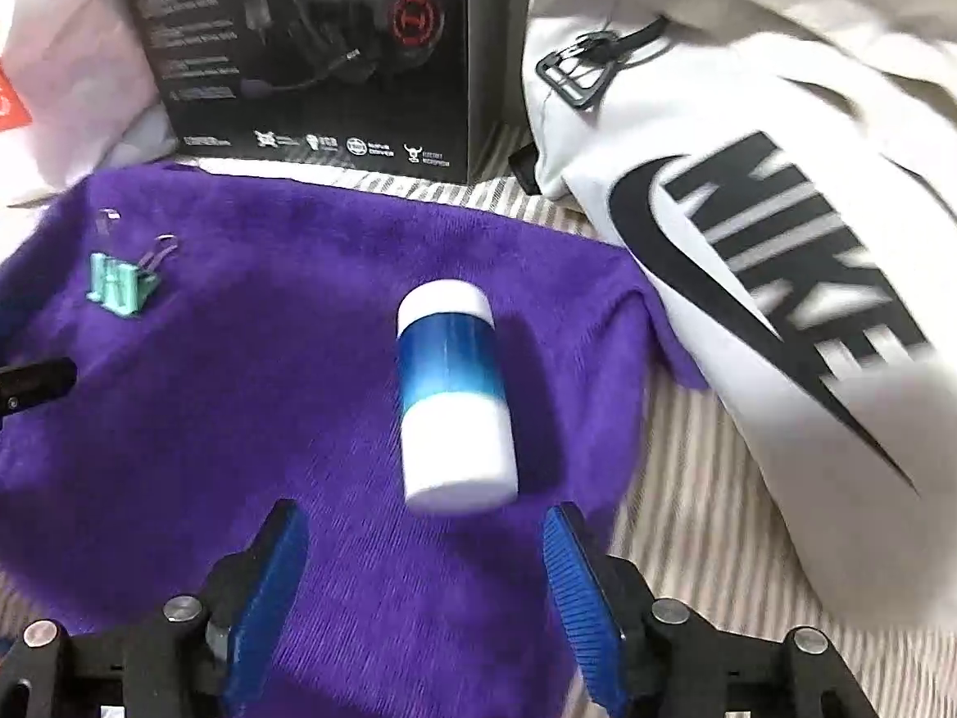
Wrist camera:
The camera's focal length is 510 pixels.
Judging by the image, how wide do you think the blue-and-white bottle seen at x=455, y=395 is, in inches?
About 1.4 in across.

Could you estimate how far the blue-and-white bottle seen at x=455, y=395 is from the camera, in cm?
Roughly 15.6 cm from the viewpoint.

